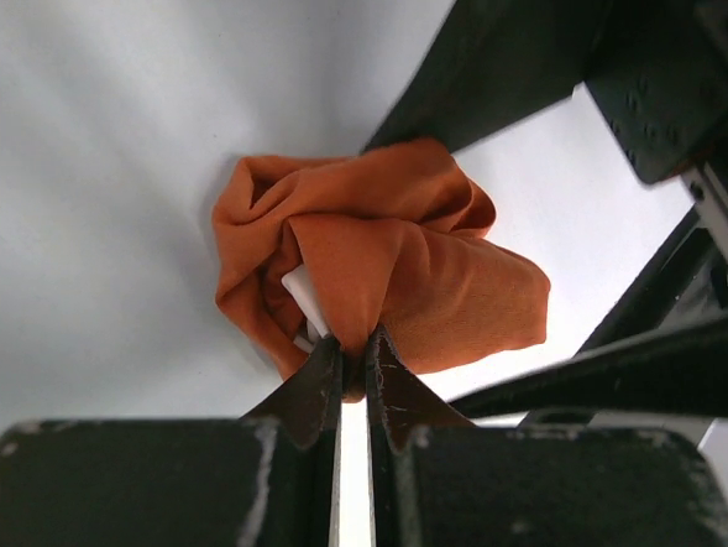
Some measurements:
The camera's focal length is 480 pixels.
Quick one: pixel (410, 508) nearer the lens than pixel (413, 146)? Yes.
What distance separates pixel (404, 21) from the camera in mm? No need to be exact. 172
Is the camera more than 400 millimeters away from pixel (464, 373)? No.
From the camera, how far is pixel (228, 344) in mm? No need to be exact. 148
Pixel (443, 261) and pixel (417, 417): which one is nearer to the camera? pixel (417, 417)
